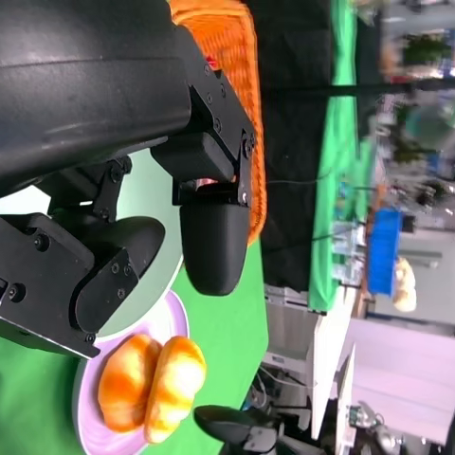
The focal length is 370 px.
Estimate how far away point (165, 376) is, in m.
0.382
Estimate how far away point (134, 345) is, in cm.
41.3
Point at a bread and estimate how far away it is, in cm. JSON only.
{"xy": [127, 378], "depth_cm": 39.0}
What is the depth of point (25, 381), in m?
0.328
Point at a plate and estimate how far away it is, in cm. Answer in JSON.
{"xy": [165, 322], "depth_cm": 48.1}
